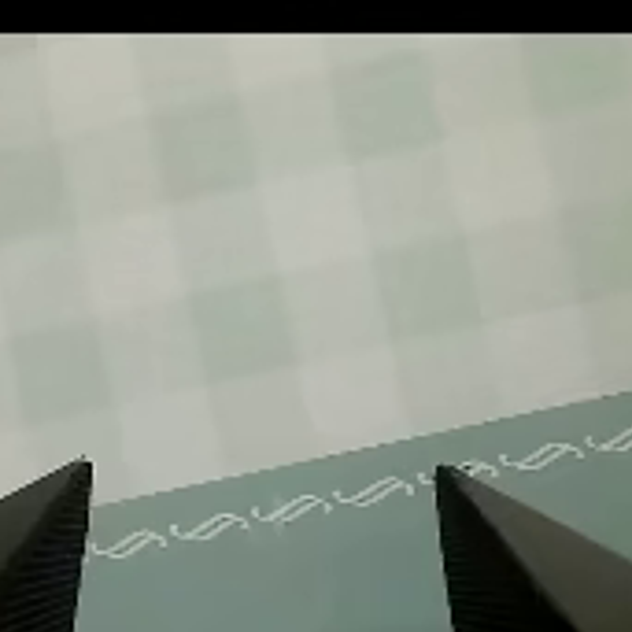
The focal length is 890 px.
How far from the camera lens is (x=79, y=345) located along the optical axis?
0.37 metres

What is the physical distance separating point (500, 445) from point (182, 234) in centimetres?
15.8

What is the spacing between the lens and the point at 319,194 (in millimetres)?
371

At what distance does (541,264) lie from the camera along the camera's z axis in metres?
0.37

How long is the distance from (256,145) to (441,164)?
3.02 inches

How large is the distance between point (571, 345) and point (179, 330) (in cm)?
16.1

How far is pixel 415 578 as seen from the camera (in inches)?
14.32

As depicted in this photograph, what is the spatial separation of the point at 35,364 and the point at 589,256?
9.21 inches

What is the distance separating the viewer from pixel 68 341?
369 mm

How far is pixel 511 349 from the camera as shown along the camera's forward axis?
1.205 ft

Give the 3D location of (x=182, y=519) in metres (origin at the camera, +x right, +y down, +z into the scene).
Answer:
(-0.056, 0.085, 0.367)

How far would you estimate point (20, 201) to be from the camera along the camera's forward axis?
37.2cm

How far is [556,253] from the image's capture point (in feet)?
1.21

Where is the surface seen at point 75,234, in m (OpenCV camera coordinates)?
(-0.101, -0.034, 0.371)

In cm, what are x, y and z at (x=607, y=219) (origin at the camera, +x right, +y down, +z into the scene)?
(11.9, -3.9, 37.0)

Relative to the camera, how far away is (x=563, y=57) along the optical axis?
373 millimetres

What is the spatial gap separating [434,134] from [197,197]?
10.1cm

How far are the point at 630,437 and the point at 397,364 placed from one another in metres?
0.10
